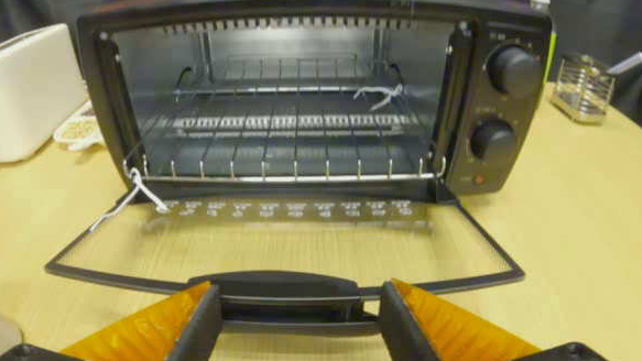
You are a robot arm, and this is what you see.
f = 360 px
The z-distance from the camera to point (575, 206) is 297 mm.
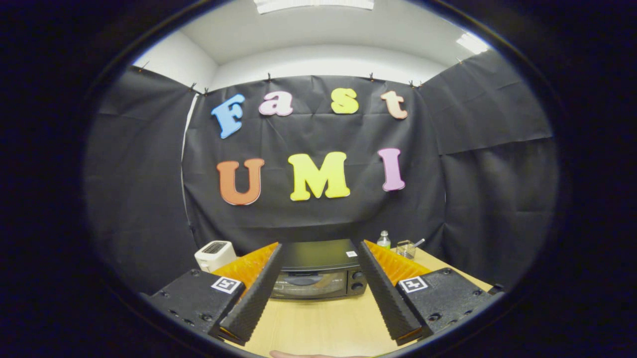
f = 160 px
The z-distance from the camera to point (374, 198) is 915 mm.
